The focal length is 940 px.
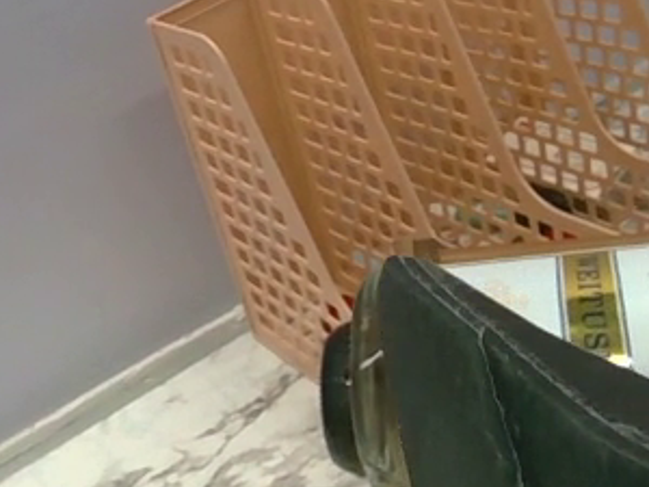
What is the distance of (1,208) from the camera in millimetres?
632

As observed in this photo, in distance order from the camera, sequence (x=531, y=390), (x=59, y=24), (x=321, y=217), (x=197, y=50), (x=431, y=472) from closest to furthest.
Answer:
(x=531, y=390)
(x=431, y=472)
(x=197, y=50)
(x=59, y=24)
(x=321, y=217)

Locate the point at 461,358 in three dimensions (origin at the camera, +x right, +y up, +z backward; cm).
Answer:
(1.6, -1.3, -11.8)

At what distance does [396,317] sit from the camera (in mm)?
145

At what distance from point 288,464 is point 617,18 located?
1.350ft

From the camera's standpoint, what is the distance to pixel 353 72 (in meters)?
0.595

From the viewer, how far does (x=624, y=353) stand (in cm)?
28.9

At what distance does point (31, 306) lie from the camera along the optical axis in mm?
677

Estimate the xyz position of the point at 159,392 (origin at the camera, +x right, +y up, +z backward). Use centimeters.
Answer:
(-12.8, -11.4, -72.1)

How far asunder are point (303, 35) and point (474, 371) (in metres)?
0.533

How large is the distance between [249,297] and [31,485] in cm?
21.0

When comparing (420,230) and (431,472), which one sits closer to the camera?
(431,472)

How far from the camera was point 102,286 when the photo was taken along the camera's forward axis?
70.7 cm

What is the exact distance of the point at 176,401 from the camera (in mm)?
708

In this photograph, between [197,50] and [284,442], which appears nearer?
[197,50]

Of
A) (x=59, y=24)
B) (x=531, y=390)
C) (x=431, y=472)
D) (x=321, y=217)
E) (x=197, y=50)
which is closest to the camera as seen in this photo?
(x=531, y=390)

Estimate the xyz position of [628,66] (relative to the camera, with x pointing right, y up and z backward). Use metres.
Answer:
(0.227, 0.136, -0.749)

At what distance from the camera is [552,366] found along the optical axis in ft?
0.341

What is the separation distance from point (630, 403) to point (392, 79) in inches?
24.60

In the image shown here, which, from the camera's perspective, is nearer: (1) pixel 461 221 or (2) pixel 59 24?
(2) pixel 59 24

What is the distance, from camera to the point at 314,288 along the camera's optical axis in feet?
2.031

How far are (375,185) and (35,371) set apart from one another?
11.50 inches

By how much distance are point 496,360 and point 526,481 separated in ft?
0.043
